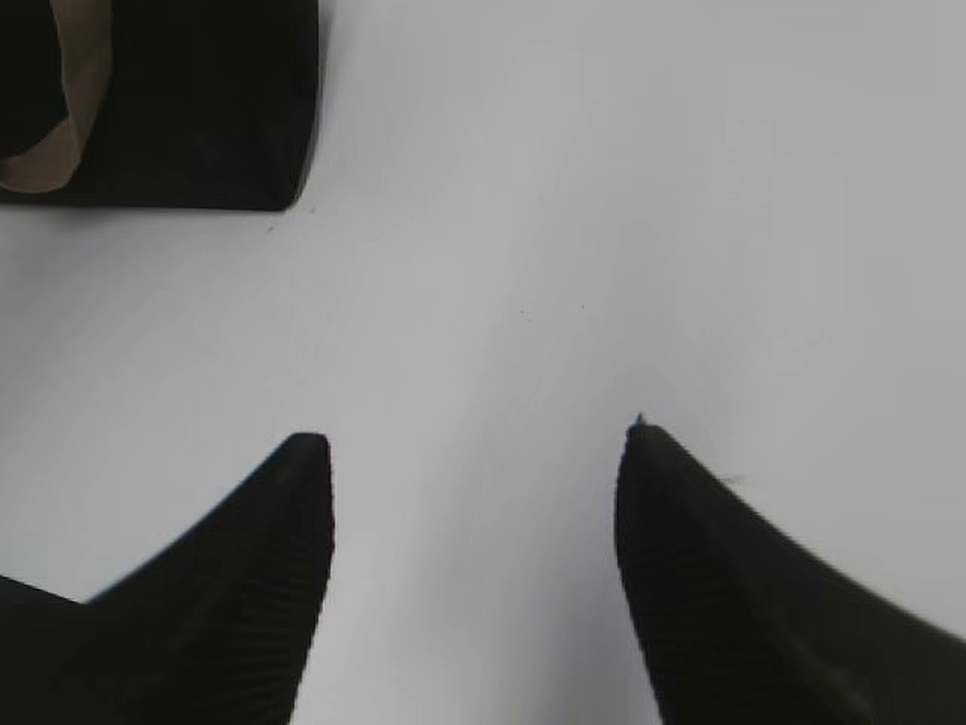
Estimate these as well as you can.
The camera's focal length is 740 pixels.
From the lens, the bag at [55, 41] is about 0.343 metres away.
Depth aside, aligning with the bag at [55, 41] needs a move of 0.190 metres to the left and 0.054 metres up.
